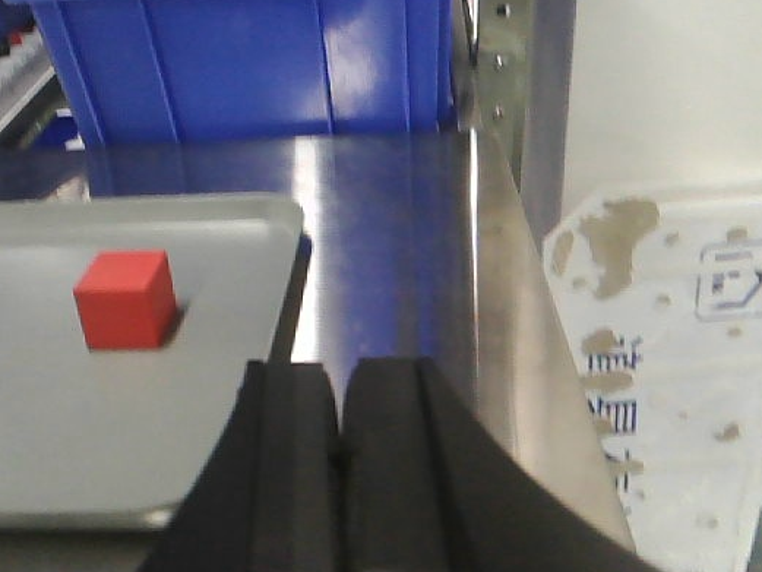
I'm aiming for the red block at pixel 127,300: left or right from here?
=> Left, no doubt.
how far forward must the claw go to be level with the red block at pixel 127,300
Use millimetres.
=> 201 mm or so.
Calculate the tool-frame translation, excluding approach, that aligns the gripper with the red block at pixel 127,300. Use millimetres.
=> Shift 97 mm to the left and 90 mm down.
